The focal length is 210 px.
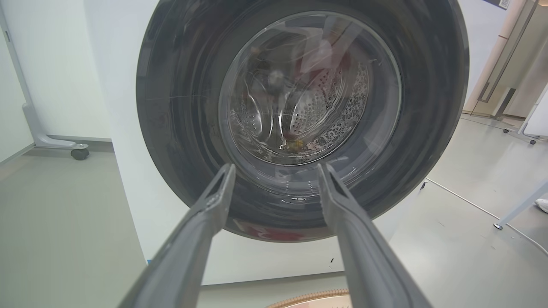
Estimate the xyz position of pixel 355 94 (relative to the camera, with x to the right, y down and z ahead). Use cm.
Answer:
(14.0, -12.2, 36.3)

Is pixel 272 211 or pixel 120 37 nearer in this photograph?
pixel 120 37

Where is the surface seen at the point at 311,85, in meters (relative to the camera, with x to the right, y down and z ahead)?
(0.061, -0.132, 0.350)

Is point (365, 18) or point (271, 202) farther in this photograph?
point (271, 202)

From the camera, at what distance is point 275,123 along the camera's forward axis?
0.382m

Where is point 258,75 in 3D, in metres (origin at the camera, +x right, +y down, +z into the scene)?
(-0.025, -0.134, 0.315)

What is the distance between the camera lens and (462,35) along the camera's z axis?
0.870 feet

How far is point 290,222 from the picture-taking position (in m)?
0.404

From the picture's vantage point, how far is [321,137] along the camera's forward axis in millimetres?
412

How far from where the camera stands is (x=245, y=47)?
269 mm

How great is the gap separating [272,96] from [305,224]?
24.9 centimetres

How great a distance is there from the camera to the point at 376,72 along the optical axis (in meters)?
0.326

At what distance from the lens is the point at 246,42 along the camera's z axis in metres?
0.265

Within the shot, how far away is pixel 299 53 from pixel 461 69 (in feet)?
0.782

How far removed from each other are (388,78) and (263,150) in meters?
0.241

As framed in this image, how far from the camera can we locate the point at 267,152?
15.97 inches

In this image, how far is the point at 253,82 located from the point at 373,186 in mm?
298

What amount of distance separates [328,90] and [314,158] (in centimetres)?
13.6

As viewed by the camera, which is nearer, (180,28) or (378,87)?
(180,28)

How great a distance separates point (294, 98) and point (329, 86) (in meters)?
0.061

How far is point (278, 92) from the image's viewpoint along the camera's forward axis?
34.7 centimetres
